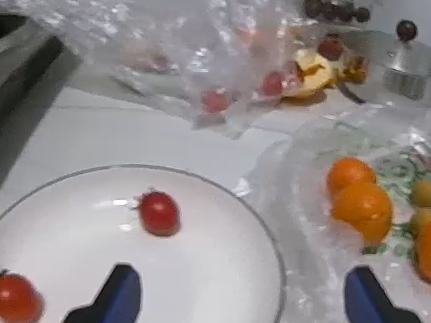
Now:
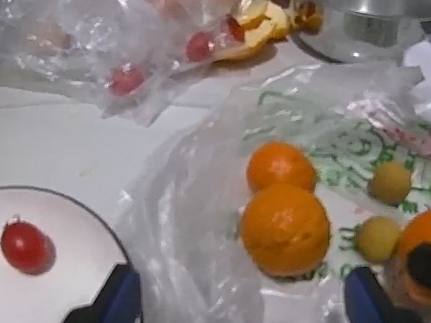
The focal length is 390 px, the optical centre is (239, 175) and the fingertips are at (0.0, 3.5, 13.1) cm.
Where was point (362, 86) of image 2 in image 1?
[408, 124]
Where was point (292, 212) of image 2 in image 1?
[372, 197]
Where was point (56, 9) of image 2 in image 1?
[161, 32]
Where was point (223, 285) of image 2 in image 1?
[316, 253]
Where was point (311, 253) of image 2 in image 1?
[382, 230]
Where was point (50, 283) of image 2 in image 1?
[179, 245]
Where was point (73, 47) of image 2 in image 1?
[169, 67]
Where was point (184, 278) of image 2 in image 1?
[289, 246]
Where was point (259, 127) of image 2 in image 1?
[330, 148]
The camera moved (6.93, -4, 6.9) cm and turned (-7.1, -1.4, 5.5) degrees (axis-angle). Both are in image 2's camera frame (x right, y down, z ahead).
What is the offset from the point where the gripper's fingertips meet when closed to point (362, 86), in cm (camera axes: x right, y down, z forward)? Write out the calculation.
Match in image 1: (408, 124)
Lens distortion: too large to triangulate
Depth by eye: about 22.2 cm
Right of the camera: about 7.4 cm
Down from the camera: about -5.3 cm
Offset = (right, down, depth) - fingertips = (7.4, -5.3, 22.2) - (0.0, 3.5, 13.1) = (7.4, -8.8, 9.1) cm
Would the fingertips close on that exact spot? no
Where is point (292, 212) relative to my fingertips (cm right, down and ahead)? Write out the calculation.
Match in image 1: (372, 197)
Lens distortion: too large to triangulate
Depth by eye: about 17.4 cm
Right of the camera = (x - centre x) * depth / focal length = (292 - 239) * 17.4 / 390 = 2.4 cm
Down from the camera = (y - centre y) * depth / focal length = (212 - 175) * 17.4 / 390 = 1.7 cm
Offset = (right, down, depth) - fingertips = (2.4, 1.7, 17.4) - (0.0, 3.5, 13.1) = (2.4, -1.8, 4.3) cm
Would the fingertips close on that exact spot? no
